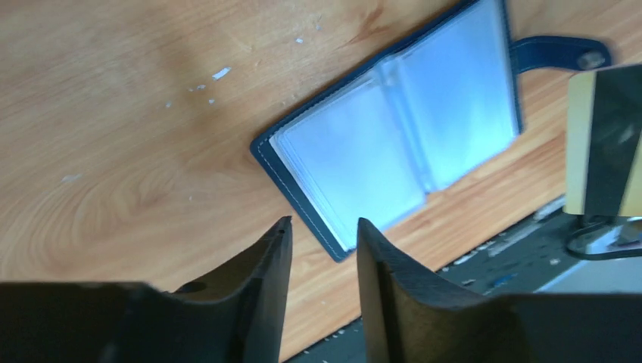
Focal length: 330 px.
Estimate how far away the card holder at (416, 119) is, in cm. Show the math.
True size ≈ 17.3 cm
Edge pixels: (292, 204), (533, 37)
Size in the image = √((533 - 292)² + (204 - 37)²) = 293 px
Depth = focal length × true size / size in the image = 330 × 17.3 / 293 = 19.5 cm
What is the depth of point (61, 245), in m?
0.153
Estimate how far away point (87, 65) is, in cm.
12.5
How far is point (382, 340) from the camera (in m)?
0.085
